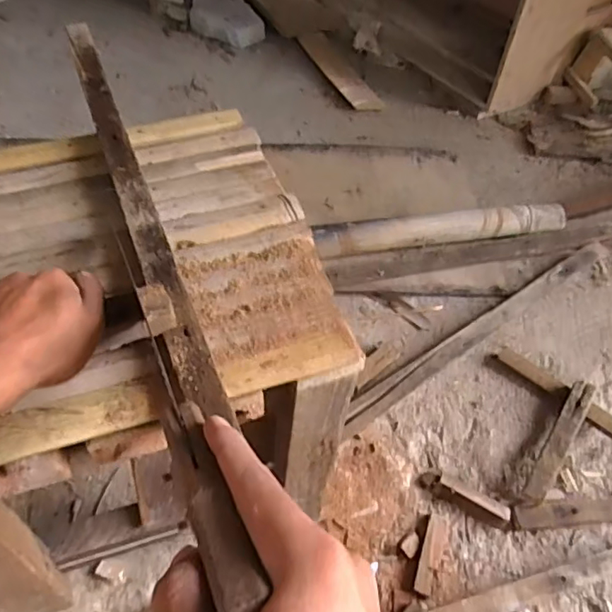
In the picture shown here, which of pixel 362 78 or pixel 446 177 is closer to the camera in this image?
pixel 446 177

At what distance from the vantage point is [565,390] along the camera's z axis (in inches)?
35.23

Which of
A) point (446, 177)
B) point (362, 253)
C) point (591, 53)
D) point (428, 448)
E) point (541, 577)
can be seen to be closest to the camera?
point (541, 577)

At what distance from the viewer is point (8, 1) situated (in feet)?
5.98

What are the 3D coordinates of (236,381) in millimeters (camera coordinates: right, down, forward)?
(-54, 59, 428)

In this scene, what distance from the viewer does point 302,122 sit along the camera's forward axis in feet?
4.57

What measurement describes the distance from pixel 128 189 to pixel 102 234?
50mm

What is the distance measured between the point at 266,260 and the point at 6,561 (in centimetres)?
35.3

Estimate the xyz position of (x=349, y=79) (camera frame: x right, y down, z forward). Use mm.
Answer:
(119, -621, 1509)

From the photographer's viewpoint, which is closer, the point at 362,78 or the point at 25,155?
the point at 25,155

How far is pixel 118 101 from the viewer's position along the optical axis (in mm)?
1392

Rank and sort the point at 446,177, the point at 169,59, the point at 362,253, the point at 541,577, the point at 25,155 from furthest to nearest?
1. the point at 169,59
2. the point at 446,177
3. the point at 362,253
4. the point at 541,577
5. the point at 25,155

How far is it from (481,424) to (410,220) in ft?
1.33

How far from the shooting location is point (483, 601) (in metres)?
0.70

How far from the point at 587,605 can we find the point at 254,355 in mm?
635

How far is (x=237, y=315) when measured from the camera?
471 mm

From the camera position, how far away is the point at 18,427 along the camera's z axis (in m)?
0.39

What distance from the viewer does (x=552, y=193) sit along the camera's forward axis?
1246mm

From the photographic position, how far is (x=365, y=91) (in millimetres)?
1480

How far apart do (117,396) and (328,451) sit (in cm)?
25.1

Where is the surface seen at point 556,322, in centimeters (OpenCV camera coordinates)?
(45.7, 3.0, 100.5)

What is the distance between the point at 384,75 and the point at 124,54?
73.7 cm

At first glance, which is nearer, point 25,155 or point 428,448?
point 25,155
